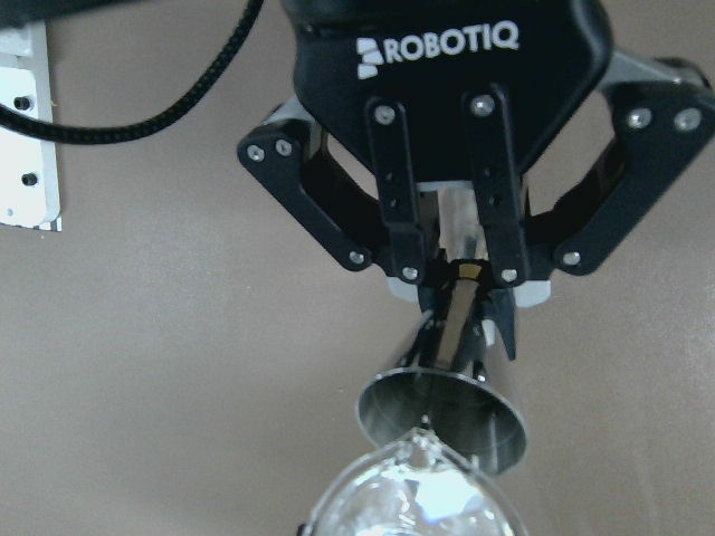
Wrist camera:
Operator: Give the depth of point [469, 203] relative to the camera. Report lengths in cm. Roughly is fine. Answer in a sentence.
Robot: From the viewpoint of this photo, point [469, 203] is 18 cm away.
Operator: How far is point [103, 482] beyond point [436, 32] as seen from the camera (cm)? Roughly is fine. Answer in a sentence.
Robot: Relative to the camera, point [103, 482] is deeper than point [436, 32] by 38 cm.
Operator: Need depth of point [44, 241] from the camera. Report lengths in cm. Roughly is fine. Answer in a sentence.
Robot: The picture puts point [44, 241] at a depth of 45 cm.
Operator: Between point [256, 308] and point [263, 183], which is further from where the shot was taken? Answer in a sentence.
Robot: Comparing point [263, 183] with point [256, 308], the object at greater depth is point [256, 308].
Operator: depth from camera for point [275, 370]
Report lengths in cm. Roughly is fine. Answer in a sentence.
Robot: Judging by eye, point [275, 370] is 42 cm from the camera.
